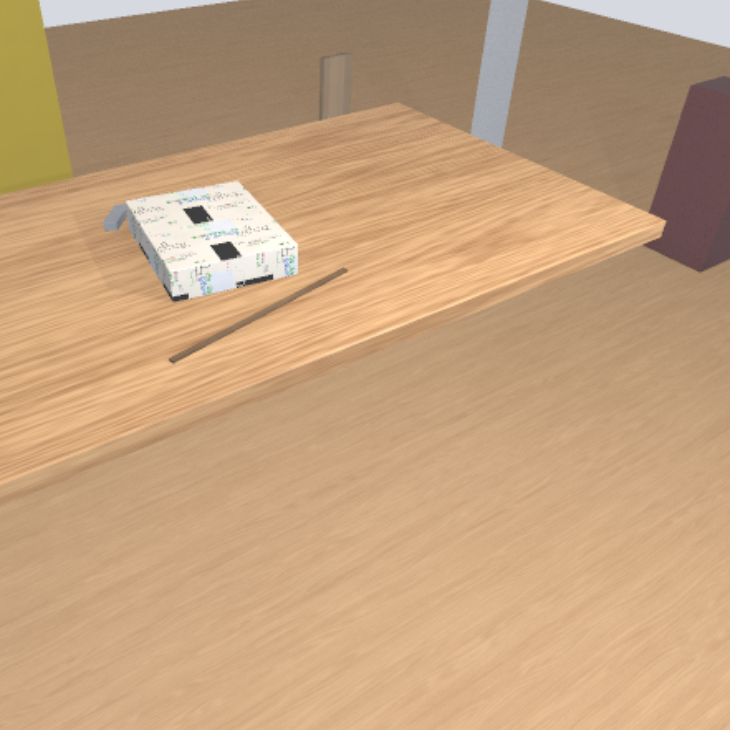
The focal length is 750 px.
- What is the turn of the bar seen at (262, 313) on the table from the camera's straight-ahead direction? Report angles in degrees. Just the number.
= 39
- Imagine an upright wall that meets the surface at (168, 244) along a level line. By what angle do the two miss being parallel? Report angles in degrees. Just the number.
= 90
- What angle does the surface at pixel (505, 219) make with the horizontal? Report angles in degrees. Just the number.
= 0
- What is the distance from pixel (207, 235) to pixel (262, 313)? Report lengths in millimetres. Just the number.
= 149
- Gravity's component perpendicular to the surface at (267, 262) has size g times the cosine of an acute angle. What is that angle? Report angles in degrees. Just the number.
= 90
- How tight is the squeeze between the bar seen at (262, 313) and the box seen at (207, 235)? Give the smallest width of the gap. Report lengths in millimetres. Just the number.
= 34
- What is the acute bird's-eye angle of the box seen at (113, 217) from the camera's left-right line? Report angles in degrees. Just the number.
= 87
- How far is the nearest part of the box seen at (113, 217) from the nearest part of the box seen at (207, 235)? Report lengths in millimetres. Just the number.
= 15
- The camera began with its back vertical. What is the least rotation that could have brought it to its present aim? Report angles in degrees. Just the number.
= 37
